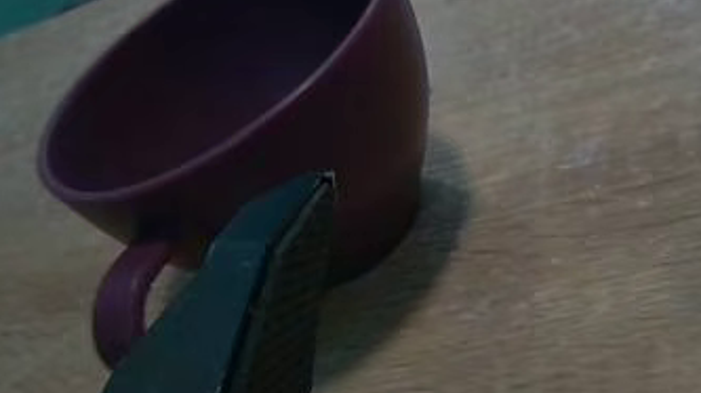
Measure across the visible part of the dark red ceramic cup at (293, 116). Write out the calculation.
Real size: about 8.6 cm
Endpoints: (63, 201), (425, 68)
Size in pixels = sqrt((425 - 63)^2 + (201 - 68)^2) = 386 px
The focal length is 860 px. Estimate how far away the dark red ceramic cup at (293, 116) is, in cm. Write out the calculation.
Distance from the camera = focal length * real size / size in pixels = 860 * 8.6 / 386 = 19.2 cm
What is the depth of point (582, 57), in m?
0.25
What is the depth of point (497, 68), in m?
0.26
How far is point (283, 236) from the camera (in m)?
0.09
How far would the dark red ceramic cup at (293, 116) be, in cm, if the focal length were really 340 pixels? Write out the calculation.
Distance from the camera = focal length * real size / size in pixels = 340 * 8.6 / 386 = 7.6 cm
